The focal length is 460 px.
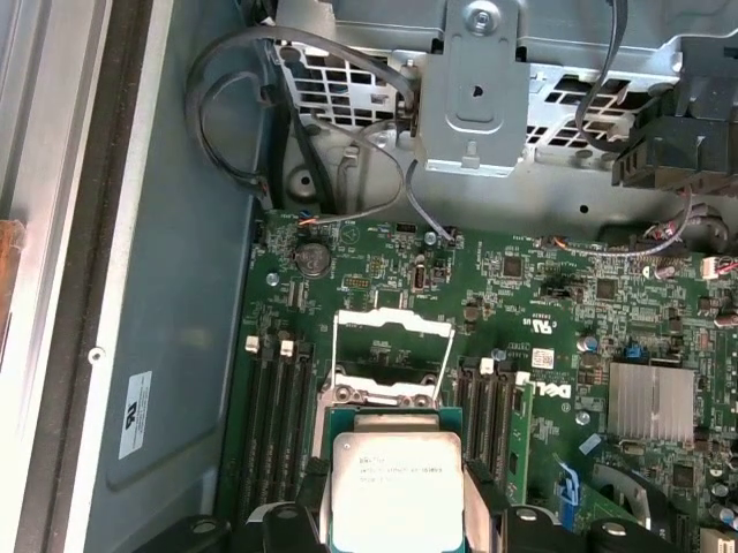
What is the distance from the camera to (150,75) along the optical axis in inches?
5.51

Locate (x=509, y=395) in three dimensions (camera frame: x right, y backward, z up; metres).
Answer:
(0.082, -0.266, -0.067)

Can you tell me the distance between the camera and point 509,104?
207mm

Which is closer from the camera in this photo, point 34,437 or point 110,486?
point 34,437

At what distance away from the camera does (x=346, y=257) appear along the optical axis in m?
0.284

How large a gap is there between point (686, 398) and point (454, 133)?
205mm

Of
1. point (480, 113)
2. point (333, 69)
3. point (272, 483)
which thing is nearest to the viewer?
point (480, 113)

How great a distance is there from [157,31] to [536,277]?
9.14 inches

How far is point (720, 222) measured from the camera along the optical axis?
0.899 feet

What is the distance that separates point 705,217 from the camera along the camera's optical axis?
10.82 inches

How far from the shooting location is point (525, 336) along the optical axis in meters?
0.277

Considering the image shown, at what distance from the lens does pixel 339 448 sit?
14.7 cm

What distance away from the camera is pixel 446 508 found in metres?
0.145

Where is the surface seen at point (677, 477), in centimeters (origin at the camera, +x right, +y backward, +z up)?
(18.1, -26.5, -11.5)

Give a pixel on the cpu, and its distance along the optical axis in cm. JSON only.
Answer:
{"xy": [394, 490], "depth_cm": 14.6}

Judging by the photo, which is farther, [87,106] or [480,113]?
[480,113]

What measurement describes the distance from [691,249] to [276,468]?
0.290 meters

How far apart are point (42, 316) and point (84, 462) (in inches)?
1.71
